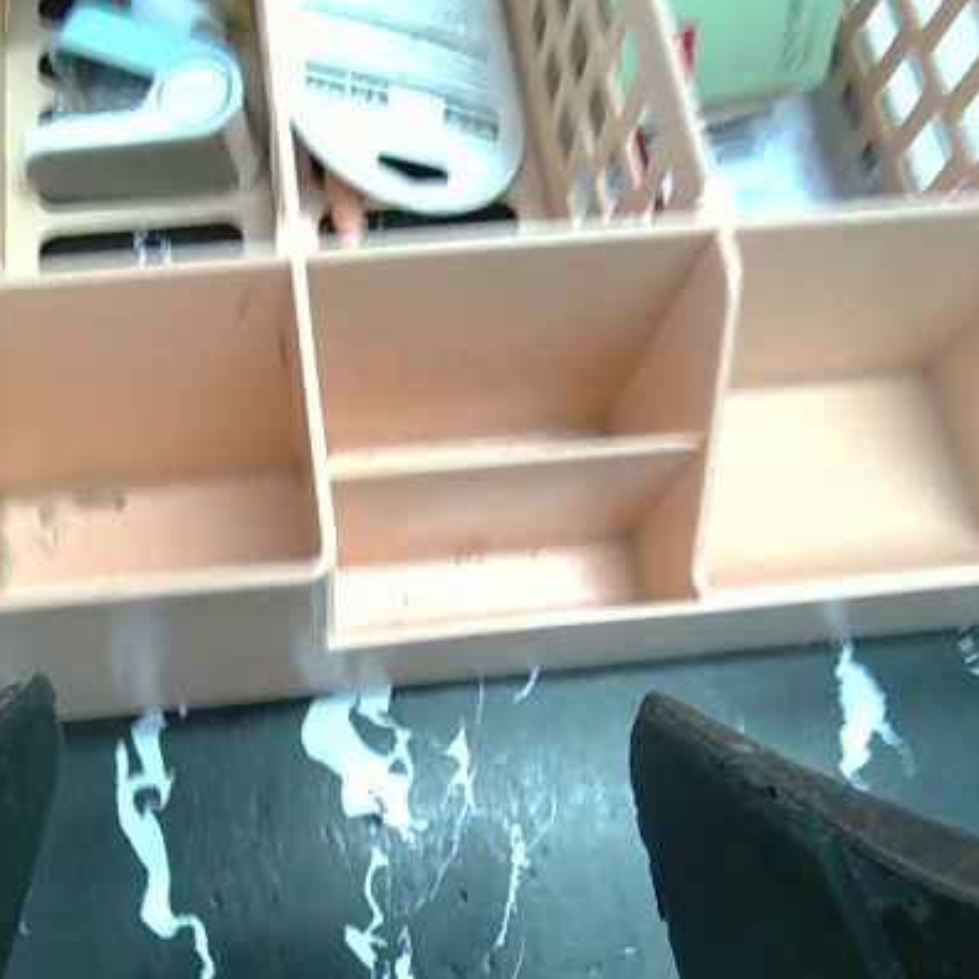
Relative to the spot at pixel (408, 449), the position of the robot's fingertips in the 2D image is lower.
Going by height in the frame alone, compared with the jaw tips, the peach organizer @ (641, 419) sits higher.
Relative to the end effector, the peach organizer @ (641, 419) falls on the right.
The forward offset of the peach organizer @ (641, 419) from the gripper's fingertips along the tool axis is 3.8 in.
